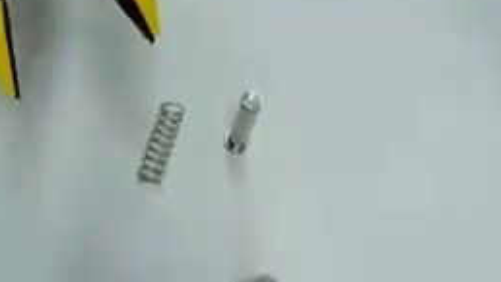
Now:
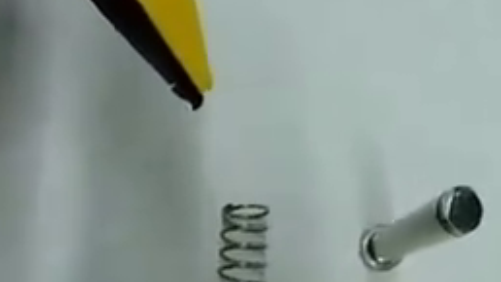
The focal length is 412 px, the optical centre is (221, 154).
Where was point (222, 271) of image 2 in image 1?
[155, 148]
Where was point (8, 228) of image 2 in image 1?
[37, 120]
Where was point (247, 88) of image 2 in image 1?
[183, 56]
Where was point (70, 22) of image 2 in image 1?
[83, 7]
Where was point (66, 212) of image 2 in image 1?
[73, 113]
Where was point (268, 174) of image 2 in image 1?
[187, 101]
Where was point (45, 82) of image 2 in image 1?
[66, 41]
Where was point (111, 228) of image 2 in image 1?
[98, 122]
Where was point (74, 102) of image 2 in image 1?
[83, 54]
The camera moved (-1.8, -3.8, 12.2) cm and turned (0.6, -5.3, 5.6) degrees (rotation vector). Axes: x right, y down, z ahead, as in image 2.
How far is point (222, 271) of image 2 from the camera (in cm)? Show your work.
In image 1: (155, 148)
Lens distortion: small
With the camera's turn undone = (155, 148) rotated by (-0.6, 5.3, -5.6) degrees = (194, 157)
Parallax in y = 157 − 271 = -114 px
Pixels from centre = 157 − 154 = 3 px
Depth = (focal length × move down − pixels from centre × move ahead) / parallax = (412 × (-3.8) − 3 × 12.2) / (-114) = (-1565.6 − 36.6) / (-114) = -1602.2 / (-114) = 14.1 cm
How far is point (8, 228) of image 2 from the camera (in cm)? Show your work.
In image 1: (37, 120)
Lens distortion: too large to triangulate
Depth ≈ 14.3 cm
